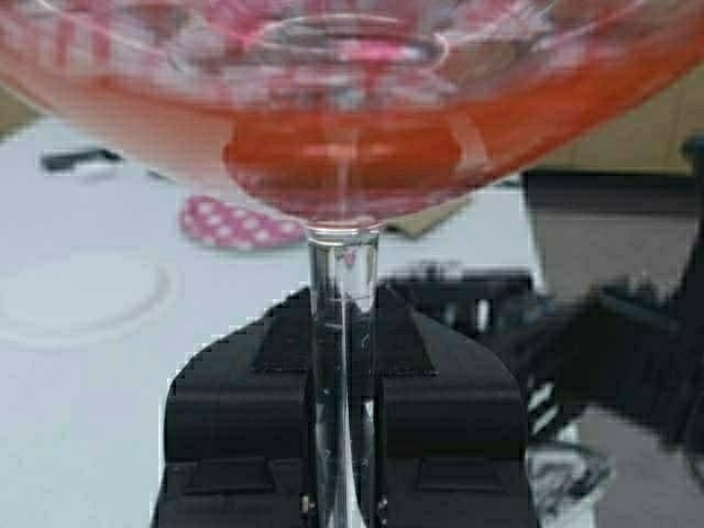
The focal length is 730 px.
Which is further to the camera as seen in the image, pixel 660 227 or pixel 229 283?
pixel 660 227

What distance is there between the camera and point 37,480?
556mm

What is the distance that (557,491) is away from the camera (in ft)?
1.804

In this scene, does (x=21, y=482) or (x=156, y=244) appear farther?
(x=156, y=244)

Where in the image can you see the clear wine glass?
(343, 331)

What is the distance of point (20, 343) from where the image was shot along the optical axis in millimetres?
723

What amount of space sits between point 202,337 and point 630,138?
3.122m

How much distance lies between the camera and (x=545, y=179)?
3.633 metres

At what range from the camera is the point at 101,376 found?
676mm

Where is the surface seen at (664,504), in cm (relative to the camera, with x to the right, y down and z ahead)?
(73.0, 51.9, 170.6)

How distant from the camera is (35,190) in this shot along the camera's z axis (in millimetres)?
1095

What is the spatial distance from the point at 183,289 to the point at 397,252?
0.872 feet

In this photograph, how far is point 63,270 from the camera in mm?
856

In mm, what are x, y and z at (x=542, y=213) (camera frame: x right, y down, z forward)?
(847, -319, 3267)

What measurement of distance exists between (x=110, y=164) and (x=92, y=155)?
0.159ft

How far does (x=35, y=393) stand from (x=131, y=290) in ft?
0.618

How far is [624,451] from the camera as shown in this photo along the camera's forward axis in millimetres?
1870

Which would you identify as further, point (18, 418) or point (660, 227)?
point (660, 227)
